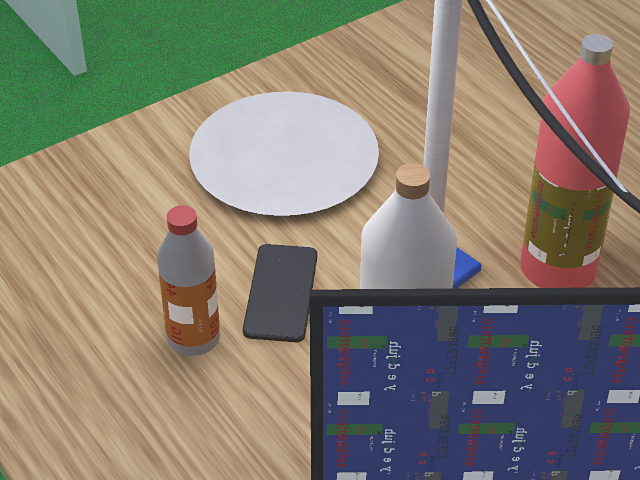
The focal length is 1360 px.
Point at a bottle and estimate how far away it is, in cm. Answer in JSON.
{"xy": [188, 285], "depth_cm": 138.3}
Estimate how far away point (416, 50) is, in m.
1.847
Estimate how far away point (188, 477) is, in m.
1.347
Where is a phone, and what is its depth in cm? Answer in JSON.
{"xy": [280, 293], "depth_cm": 151.3}
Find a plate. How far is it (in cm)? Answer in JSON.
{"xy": [284, 153], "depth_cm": 168.9}
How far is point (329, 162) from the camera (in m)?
1.677
